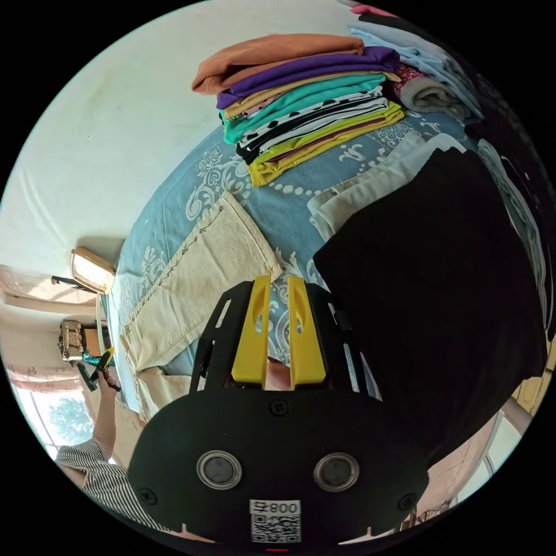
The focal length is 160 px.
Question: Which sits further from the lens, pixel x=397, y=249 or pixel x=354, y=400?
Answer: pixel x=397, y=249

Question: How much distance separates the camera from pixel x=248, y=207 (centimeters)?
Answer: 25.9

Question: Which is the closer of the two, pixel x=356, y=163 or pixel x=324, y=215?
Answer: pixel x=324, y=215

